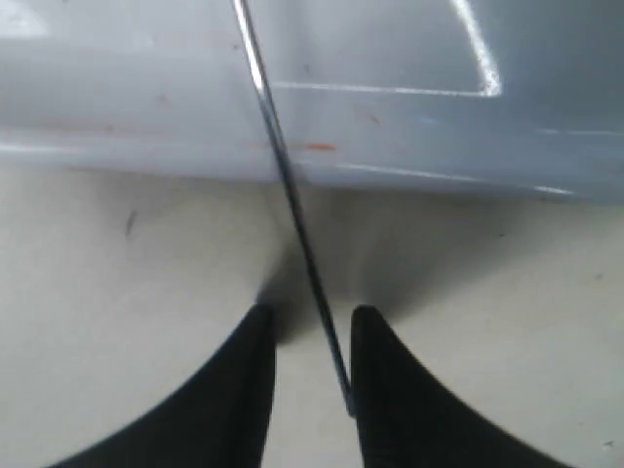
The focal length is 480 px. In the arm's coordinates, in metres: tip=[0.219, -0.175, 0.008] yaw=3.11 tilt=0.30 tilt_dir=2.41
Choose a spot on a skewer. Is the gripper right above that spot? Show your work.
Skewer: pixel (293, 205)
Going straight down, the gripper lands at: (309, 316)
Gap right in the image ≈ -0.003 m
Gap up in the image ≈ 0.034 m
Image right, in the arm's axes = (cos(yaw), sin(yaw)) = (cos(3.11), sin(3.11)) = (-1.000, 0.032)
Image up, in the arm's axes = (-sin(yaw), cos(yaw)) = (-0.032, -1.000)
Move = gap right × image right + gap up × image up = -0.003 × (-1.000, 0.032) + 0.034 × (-0.032, -1.000) = (0.002, -0.034) m
Target = tip + move = (0.219, -0.175) + (0.002, -0.034) = (0.221, -0.209) m
Length of the move = √(0.002² + (-0.034)²) = 0.034 m
Lined up (within 0.02 m)? 0.034 ≥ 0.02, so no
